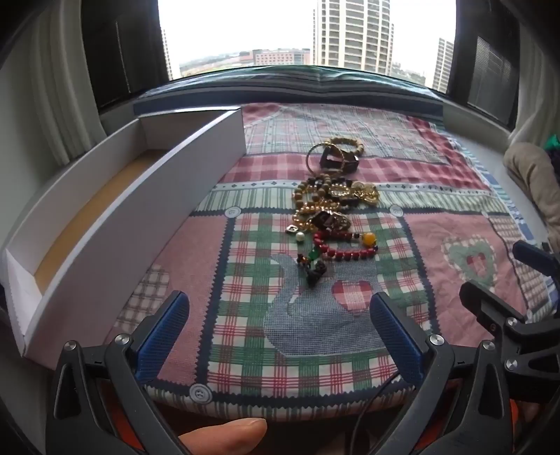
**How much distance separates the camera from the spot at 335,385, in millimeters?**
150 mm, roughly.

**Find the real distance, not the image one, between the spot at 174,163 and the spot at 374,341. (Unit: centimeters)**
That's roughly 30.2 cm.

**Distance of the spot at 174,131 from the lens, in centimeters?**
It's 40.9 cm away.

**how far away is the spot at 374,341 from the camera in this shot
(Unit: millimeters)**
Roughly 176 mm.

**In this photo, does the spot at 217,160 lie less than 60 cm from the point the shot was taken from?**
yep

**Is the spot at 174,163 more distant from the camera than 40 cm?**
nope

